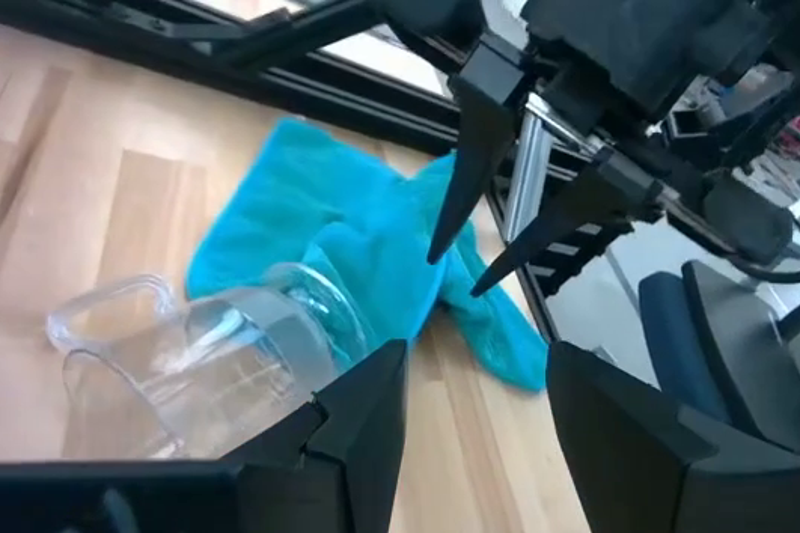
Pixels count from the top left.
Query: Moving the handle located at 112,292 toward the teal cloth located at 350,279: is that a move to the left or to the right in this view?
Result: Right.
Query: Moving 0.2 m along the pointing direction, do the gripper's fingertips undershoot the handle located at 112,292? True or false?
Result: False.
